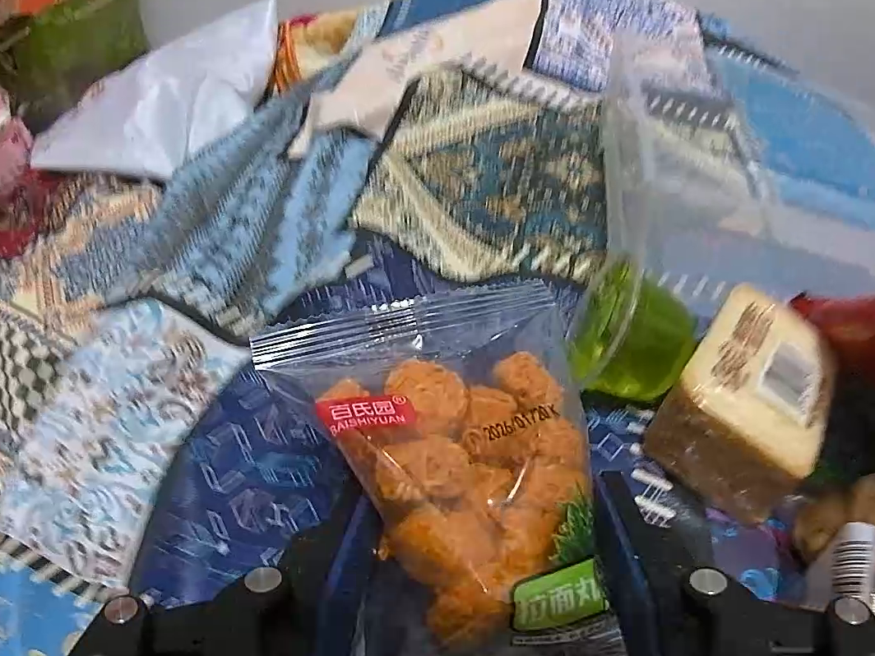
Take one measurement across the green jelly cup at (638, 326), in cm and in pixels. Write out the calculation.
Real size ≈ 4.6 cm
Opposite edges: (616, 399), (653, 280)
Size in pixels = √((653 - 616)² + (399 - 280)²) = 125 px
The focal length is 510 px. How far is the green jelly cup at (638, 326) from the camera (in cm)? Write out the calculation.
Depth = focal length · real size / size in pixels = 510 · 4.6 / 125 = 18.8 cm
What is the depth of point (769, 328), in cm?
16.8
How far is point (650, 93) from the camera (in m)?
0.34
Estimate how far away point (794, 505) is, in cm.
15.4
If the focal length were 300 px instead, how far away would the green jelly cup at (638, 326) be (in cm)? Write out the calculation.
Depth = focal length · real size / size in pixels = 300 · 4.6 / 125 = 11.0 cm
